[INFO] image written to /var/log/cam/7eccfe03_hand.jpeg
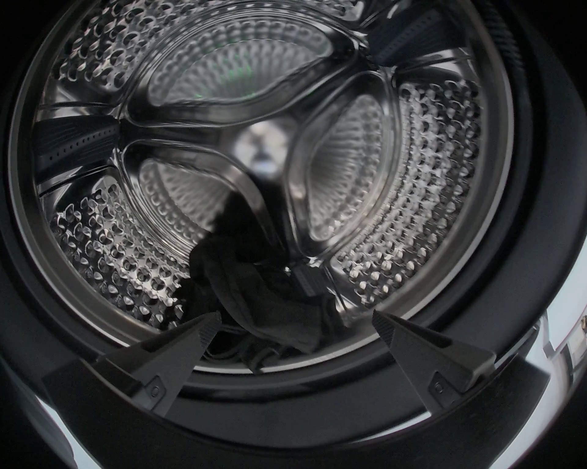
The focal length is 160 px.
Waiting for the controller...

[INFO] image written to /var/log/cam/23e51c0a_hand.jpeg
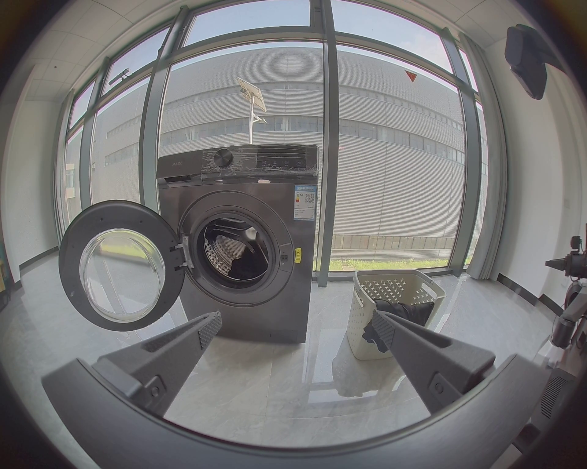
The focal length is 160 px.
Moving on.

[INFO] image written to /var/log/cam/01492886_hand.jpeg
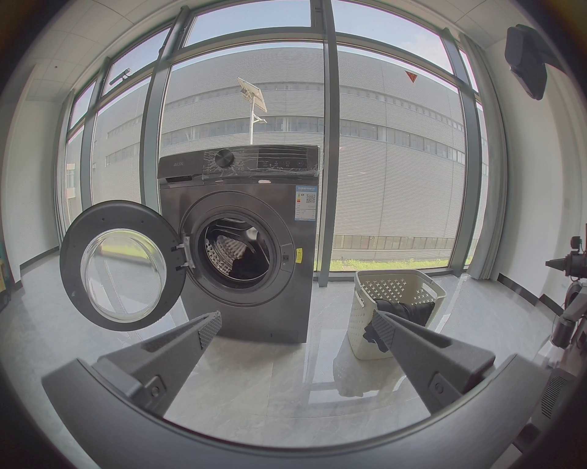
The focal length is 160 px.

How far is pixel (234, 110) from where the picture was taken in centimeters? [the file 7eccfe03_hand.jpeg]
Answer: 16.8 cm.
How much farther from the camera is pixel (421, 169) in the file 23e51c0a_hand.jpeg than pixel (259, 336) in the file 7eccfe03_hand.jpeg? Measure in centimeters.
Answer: 91.5 cm.
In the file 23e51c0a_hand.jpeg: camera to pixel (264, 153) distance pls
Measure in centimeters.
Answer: 44.7 cm.
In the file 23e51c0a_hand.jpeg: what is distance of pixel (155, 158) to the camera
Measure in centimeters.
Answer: 103.3 cm.
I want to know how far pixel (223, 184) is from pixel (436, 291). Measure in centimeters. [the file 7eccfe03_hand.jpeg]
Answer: 28.4 cm.
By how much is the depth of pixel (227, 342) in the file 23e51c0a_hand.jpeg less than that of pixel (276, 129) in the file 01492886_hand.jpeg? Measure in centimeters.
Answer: 34.0 cm.
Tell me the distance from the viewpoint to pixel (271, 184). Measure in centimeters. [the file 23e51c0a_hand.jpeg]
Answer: 47.1 cm.
